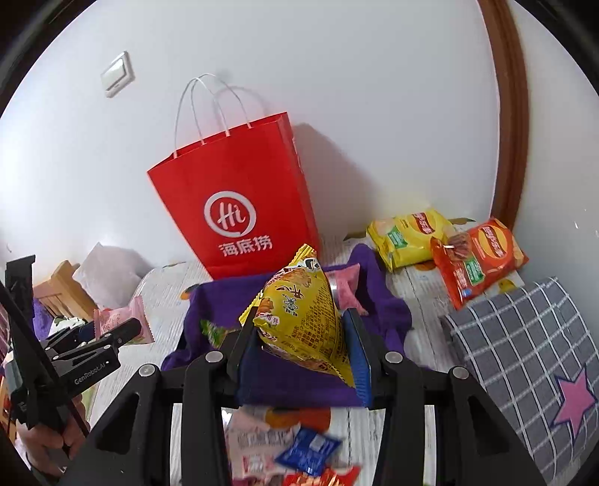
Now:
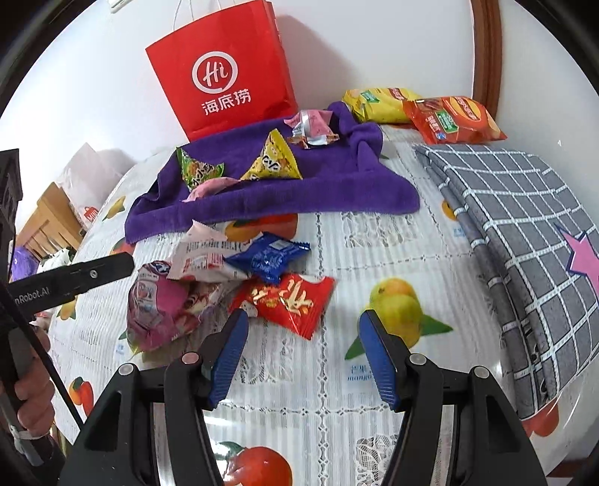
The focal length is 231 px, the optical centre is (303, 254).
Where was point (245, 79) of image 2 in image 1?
[264, 224]
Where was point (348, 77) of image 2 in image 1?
[371, 198]
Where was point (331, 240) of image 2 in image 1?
[359, 431]
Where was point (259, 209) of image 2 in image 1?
[296, 404]
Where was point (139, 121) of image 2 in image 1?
[151, 229]
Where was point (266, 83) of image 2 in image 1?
[288, 230]
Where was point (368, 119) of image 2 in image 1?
[395, 268]
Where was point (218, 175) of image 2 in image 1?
hidden
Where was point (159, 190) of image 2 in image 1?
[188, 349]
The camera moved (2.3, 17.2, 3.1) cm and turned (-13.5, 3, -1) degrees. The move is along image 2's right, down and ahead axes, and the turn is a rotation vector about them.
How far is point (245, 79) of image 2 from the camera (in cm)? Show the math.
Same point in image 1: (264, 224)
Lens distortion: too large to triangulate
Depth ≈ 29.9 cm
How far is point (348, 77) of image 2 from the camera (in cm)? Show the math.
Same point in image 1: (371, 198)
Lens distortion: too large to triangulate
Depth ≈ 38.8 cm
